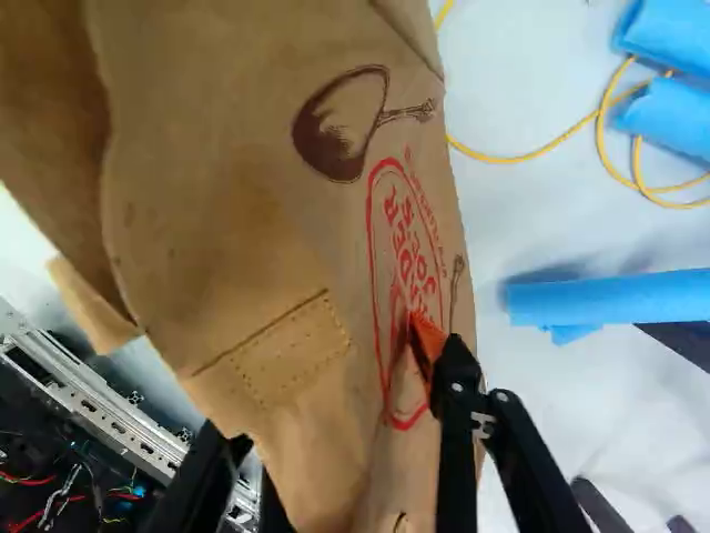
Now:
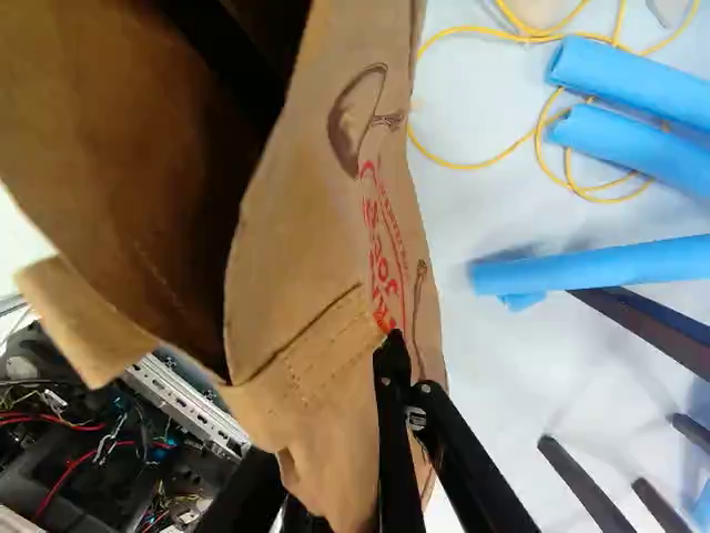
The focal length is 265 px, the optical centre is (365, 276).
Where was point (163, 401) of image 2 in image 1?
[125, 448]
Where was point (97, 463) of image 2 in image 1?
[42, 528]
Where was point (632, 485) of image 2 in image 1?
[667, 523]
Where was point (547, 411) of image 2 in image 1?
[585, 452]
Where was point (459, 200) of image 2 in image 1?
[493, 203]
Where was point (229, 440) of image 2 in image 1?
hidden
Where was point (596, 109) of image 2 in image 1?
[679, 86]
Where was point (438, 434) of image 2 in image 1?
on the gripper
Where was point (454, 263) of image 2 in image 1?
[486, 281]
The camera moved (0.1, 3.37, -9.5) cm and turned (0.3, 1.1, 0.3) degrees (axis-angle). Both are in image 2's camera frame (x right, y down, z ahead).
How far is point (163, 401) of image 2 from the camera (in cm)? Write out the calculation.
Same point in image 1: (125, 448)
Lens distortion: too large to triangulate
Estimated depth ≈ 45.4 cm
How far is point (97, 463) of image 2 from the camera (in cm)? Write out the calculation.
Same point in image 1: (42, 528)
Lens distortion: too large to triangulate
Estimated depth ≈ 38.1 cm
